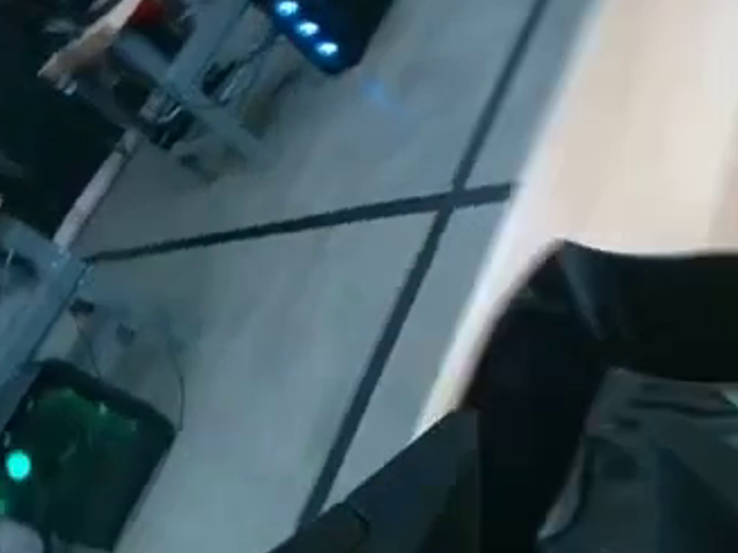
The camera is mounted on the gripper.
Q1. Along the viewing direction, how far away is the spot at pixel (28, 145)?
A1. ~4085 mm

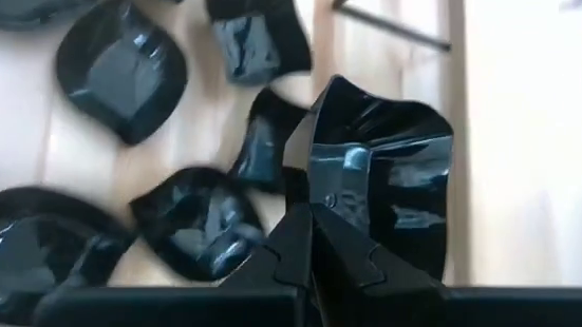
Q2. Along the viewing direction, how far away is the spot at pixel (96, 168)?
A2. ~248 mm

